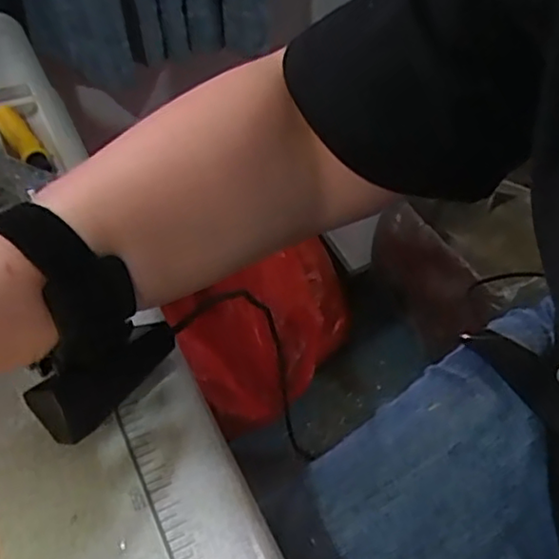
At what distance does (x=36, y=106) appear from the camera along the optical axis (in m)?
0.546

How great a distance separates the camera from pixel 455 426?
442mm

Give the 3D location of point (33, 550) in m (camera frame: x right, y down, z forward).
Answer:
(-0.107, 0.119, 0.295)

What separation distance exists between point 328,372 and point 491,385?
76.9 cm

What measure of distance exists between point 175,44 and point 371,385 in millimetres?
700

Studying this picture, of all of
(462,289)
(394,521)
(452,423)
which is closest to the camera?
(394,521)

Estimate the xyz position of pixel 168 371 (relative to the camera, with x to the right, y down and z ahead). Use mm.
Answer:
(-61, 51, 365)

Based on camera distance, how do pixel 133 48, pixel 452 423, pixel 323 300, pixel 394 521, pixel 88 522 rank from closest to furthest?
pixel 88 522
pixel 394 521
pixel 452 423
pixel 133 48
pixel 323 300

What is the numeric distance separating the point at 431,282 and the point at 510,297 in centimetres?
13.3

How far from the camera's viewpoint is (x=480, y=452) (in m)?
0.427

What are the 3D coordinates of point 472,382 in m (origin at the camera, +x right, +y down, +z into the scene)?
(0.143, 0.076, 0.469)

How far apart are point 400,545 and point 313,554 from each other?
5.4 cm

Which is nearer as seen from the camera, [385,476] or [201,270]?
[201,270]

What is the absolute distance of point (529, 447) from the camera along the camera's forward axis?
1.404 ft

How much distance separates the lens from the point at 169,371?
365mm

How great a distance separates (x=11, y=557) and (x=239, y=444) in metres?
0.828

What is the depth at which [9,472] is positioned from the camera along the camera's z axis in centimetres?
32.2

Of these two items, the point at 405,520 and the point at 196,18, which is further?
the point at 196,18

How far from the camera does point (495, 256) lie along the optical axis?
1111 mm

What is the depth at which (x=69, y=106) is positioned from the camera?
1051 millimetres

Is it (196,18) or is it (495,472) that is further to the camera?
(196,18)

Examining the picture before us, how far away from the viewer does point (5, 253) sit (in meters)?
0.265

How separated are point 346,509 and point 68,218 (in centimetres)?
24.9
